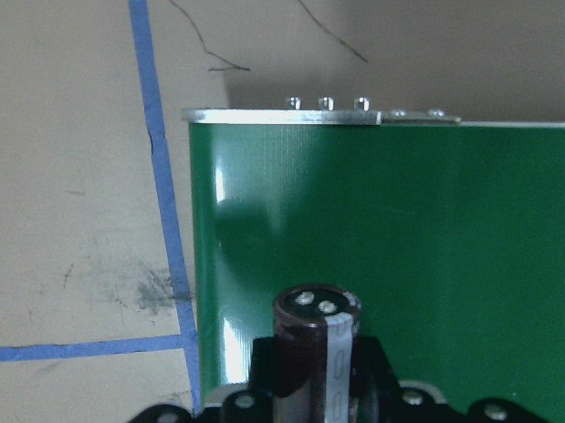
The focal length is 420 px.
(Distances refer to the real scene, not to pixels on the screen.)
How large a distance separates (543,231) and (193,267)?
18.9 cm

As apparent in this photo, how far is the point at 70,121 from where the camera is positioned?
242 mm

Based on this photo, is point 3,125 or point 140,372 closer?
point 3,125

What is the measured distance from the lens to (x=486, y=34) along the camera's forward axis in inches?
9.02

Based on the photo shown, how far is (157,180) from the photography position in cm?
25.0

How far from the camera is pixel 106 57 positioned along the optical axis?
0.23 meters

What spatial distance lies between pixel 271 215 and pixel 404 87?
116 millimetres

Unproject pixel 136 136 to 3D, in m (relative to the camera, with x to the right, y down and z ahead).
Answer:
(-0.084, -0.044, 0.244)

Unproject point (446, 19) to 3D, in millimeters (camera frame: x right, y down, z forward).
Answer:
(89, -104, 227)

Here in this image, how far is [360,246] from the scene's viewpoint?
18.5 centimetres

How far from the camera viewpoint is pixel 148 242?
259 millimetres

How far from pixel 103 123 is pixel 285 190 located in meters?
0.13

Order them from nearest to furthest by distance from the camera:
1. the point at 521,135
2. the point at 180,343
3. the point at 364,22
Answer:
the point at 521,135
the point at 364,22
the point at 180,343

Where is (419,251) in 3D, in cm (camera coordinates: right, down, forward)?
(6.0, 1.7, 18.6)

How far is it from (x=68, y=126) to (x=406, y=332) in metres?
0.21

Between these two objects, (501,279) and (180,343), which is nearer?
(501,279)

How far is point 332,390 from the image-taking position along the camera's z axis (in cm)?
14.3

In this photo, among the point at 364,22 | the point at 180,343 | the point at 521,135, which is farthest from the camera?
the point at 180,343

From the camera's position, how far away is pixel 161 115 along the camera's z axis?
9.49 inches

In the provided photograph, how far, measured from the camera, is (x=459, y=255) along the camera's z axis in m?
0.19

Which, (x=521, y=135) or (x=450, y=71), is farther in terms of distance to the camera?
(x=450, y=71)

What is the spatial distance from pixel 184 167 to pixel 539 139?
0.591ft

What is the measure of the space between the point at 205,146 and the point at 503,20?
17.8 centimetres
